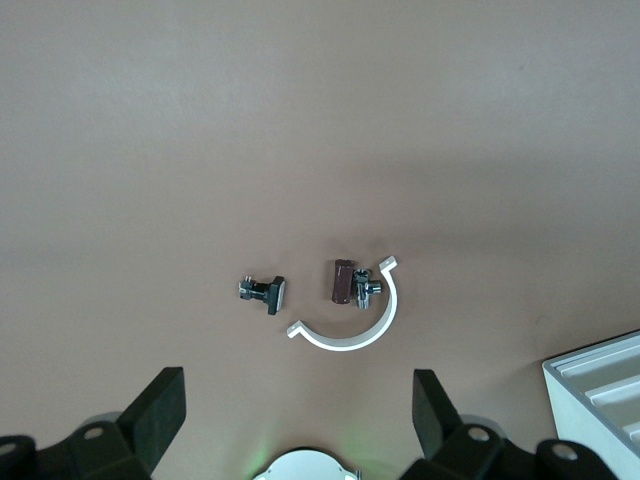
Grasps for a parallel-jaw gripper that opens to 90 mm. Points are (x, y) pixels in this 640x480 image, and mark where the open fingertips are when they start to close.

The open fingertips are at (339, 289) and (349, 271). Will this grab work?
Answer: No

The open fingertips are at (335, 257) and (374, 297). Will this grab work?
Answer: Yes

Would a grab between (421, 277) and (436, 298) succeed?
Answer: No

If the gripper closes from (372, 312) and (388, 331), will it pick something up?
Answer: Yes

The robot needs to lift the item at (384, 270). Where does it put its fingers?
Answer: [[358, 322], [363, 350]]

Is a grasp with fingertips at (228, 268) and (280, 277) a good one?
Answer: No

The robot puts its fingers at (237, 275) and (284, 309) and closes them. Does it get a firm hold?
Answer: Yes

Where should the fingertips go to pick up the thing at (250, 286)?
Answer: [[265, 271], [272, 316]]

